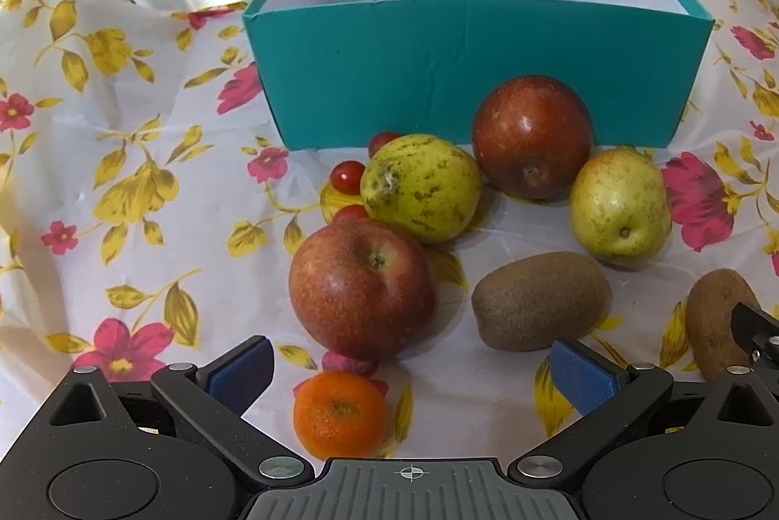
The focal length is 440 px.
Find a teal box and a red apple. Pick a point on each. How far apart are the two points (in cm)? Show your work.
Teal box: pixel (384, 23), depth ≈ 22.0 cm
Red apple: pixel (361, 282), depth ≈ 17.9 cm
Offset in the image plane ≈ 13.6 cm
Depth offset = 22.0 - 17.9 = 4.1 cm
Total distance = sqrt(offset in the image plane^2 + depth offset^2) = sqrt(13.6^2 + 4.1^2) = 14.2 cm
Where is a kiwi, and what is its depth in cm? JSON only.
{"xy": [537, 301], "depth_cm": 18.9}
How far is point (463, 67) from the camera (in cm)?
24.4
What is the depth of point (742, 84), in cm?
33.5
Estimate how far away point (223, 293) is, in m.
0.24
